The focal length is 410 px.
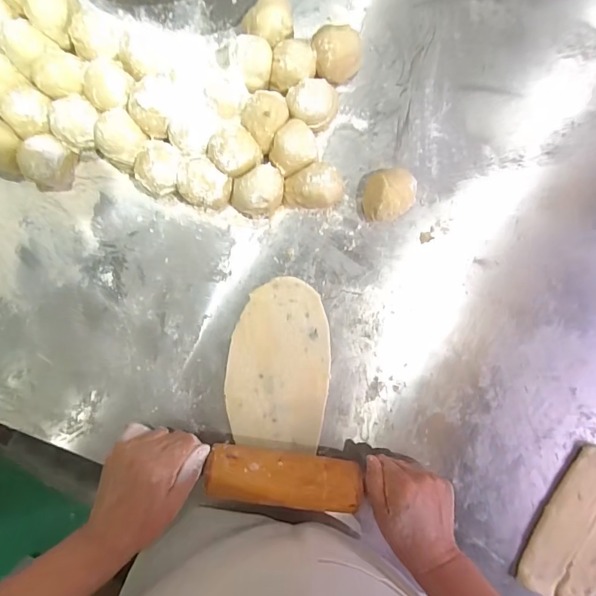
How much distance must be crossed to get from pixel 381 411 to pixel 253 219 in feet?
0.921

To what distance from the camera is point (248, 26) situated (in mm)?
431

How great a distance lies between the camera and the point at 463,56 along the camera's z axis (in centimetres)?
47.9

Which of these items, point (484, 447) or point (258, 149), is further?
point (484, 447)

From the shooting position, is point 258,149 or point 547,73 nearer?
point 258,149

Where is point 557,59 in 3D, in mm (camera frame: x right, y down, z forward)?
(313, -288, 484)

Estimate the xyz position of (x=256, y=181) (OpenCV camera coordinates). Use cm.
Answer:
(-4.3, -12.1, 42.0)

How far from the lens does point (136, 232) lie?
471 millimetres

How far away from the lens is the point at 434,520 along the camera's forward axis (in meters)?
0.420

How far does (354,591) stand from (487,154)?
0.481 metres

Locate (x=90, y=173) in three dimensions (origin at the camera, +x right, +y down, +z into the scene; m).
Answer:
(-0.235, -0.141, 0.459)

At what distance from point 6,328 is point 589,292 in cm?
70.1

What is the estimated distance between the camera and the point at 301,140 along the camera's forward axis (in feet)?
1.370

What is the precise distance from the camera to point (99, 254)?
471mm

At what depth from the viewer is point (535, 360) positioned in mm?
506

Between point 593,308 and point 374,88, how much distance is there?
1.258 ft

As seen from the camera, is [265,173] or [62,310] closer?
[265,173]

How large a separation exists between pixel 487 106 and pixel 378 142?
0.144m

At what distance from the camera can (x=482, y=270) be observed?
492 millimetres

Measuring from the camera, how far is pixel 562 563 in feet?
1.668

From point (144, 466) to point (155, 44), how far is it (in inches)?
17.01
